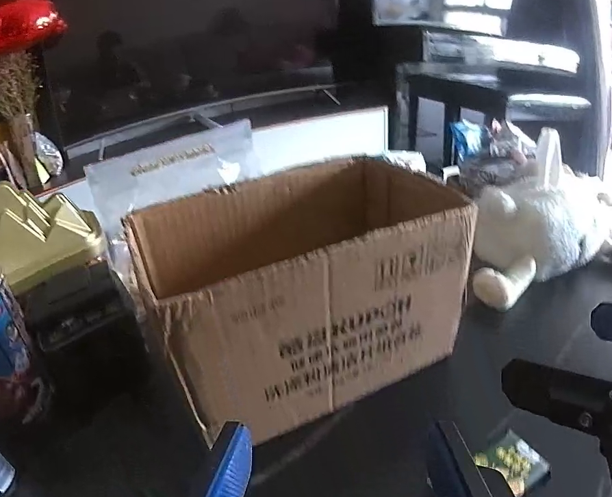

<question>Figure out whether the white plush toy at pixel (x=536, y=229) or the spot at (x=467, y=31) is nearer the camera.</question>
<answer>white plush toy at pixel (x=536, y=229)</answer>
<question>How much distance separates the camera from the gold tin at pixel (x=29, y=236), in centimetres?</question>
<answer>38.8</answer>
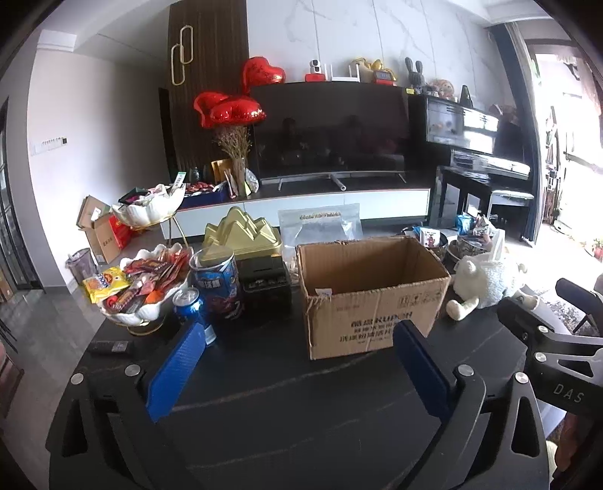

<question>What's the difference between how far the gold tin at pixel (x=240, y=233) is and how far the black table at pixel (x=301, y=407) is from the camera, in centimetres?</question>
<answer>23.1</answer>
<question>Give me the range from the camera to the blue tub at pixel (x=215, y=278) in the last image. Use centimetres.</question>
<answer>42.0</answer>
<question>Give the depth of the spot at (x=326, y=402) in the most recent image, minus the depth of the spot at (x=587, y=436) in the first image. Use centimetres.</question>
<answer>4.3</answer>
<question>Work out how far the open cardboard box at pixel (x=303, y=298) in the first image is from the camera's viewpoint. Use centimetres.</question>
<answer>24.9</answer>
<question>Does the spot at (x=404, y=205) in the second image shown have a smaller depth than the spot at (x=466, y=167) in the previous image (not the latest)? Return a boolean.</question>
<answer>False</answer>
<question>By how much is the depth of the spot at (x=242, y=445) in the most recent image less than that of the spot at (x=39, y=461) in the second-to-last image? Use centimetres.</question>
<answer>3.8</answer>
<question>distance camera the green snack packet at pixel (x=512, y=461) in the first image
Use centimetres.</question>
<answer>23.8</answer>
